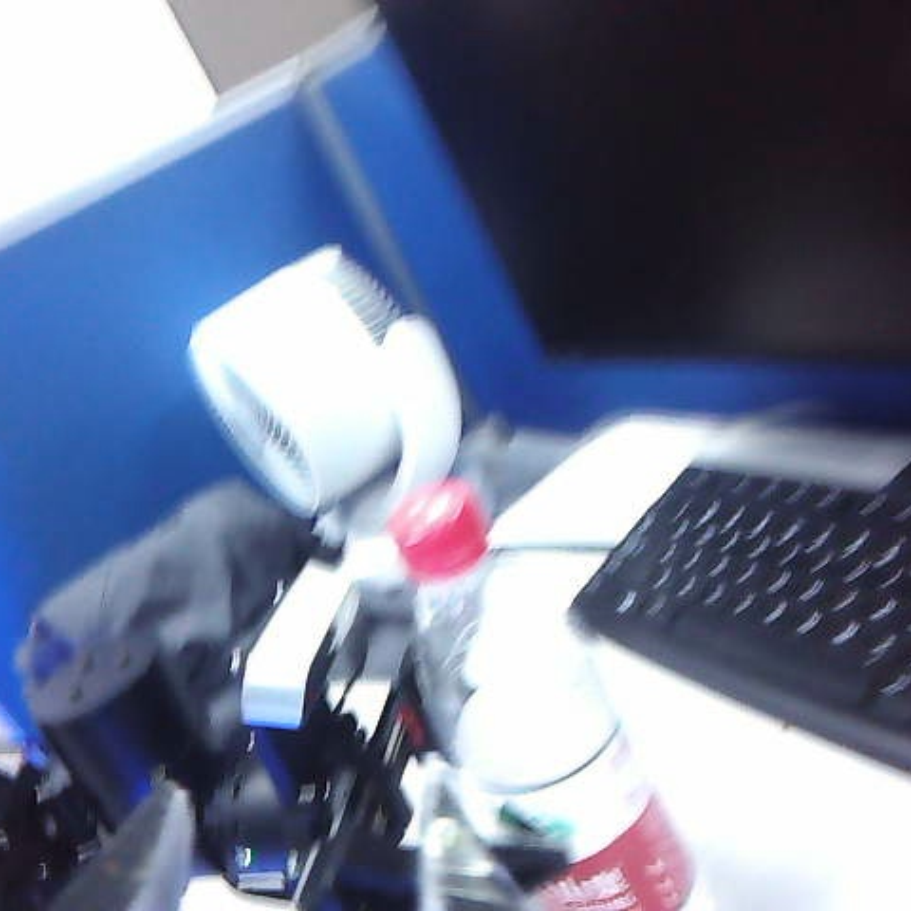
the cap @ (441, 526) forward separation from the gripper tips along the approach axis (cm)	17.0
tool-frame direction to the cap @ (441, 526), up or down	down
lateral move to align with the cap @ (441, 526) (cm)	2.5 to the right
